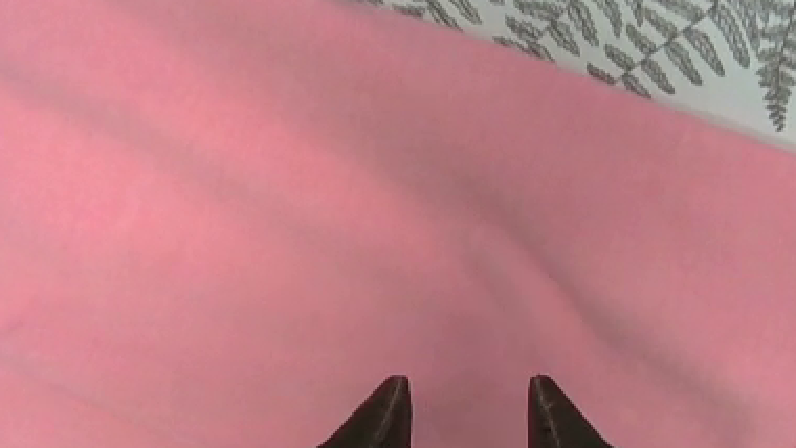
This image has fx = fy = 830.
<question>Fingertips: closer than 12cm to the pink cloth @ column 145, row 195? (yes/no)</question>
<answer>yes</answer>
